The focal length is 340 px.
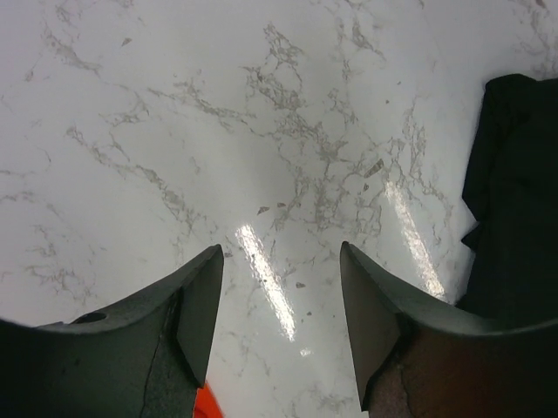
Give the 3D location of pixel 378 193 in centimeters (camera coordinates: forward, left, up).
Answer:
(36.4, -10.1, 1.8)

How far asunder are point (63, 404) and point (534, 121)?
1.383 ft

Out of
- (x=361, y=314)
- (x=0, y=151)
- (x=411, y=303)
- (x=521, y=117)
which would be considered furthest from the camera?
(x=0, y=151)

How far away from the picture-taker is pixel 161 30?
35.5 centimetres

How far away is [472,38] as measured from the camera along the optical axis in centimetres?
35.1

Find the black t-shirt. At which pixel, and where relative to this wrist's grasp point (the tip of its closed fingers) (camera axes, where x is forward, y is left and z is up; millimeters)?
(515, 192), offset (185, -231, 36)

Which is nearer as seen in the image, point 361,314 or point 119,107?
point 361,314

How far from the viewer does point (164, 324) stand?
0.255 ft

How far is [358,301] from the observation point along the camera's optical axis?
11.5cm

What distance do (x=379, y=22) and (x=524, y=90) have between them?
0.161m

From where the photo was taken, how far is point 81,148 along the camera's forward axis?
365 millimetres

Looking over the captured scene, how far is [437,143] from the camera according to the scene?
359 millimetres

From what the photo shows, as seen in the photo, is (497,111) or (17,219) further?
(17,219)

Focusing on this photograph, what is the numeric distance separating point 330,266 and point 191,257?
5.98 inches

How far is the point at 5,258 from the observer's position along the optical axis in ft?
1.229

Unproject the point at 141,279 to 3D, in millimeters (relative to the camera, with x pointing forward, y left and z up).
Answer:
(375, 157, -77)

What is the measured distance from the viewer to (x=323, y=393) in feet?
1.253

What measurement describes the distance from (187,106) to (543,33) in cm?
37.7
